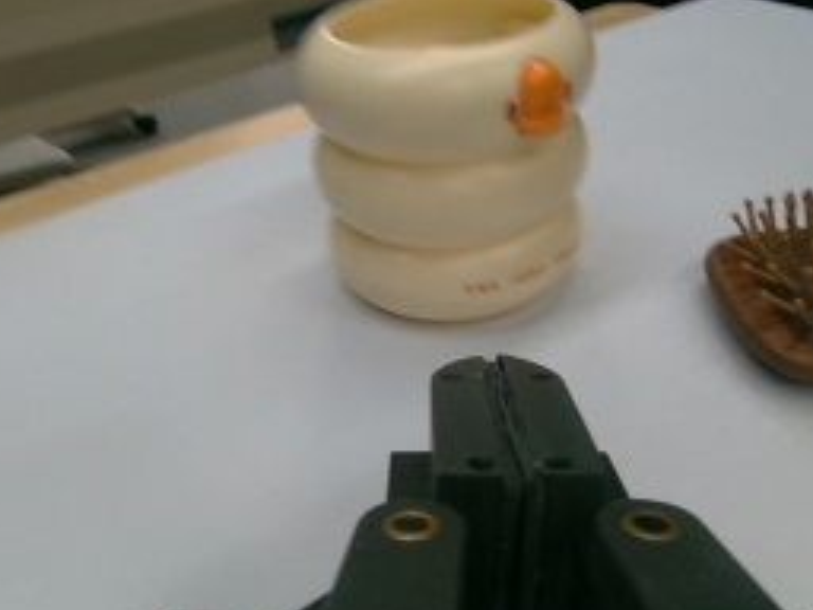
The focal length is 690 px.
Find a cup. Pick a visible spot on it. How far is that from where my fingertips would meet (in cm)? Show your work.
Where the fingertips would meet: at (479, 420), depth ≈ 11.4 cm
Cup: at (446, 150), depth ≈ 21.5 cm
Forward = object depth − fingertip depth = 21.5 − 11.4 = 10.1 cm
Right of the fingertips ≈ -0.2 cm
Down from the fingertips ≈ -7.7 cm
Straight-line distance = √(forward² + right² + down²) = √(10.1² + (-0.2)² + (-7.7)²) = 12.7 cm
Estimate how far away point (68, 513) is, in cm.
21.3
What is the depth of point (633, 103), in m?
0.410
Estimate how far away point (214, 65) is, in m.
1.370
